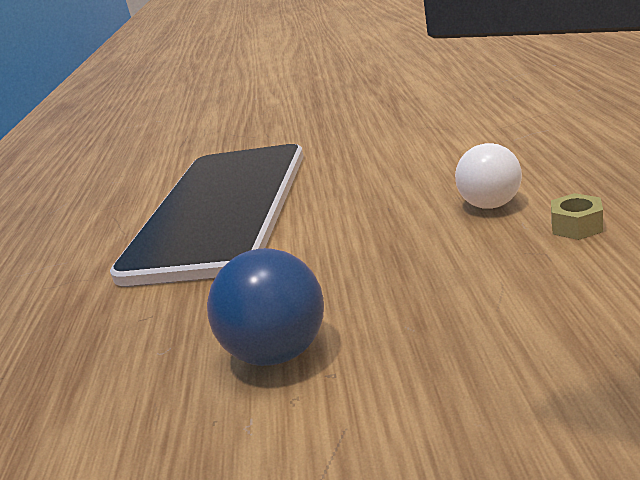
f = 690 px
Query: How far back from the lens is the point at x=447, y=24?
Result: About 0.140 m.
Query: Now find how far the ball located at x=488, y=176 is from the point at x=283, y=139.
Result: About 0.191 m.
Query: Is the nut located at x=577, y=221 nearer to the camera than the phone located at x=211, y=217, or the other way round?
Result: The nut.
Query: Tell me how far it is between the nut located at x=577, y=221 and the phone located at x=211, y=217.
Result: About 0.171 m.
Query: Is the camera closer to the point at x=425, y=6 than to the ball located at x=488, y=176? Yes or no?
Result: Yes.
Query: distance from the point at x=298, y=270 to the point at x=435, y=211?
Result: About 0.114 m.
